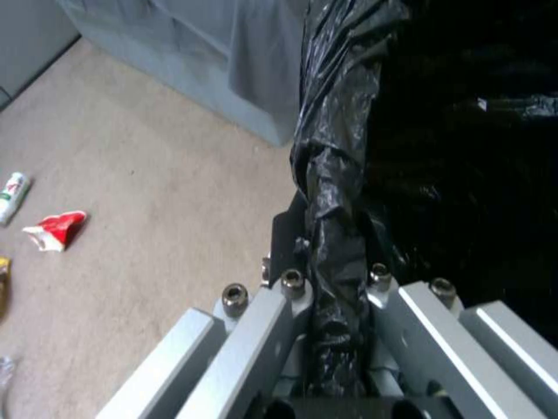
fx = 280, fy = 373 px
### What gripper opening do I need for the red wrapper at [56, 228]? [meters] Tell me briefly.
Approximately 0.090 m.

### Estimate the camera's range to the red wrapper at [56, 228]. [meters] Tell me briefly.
0.715 m, roughly.

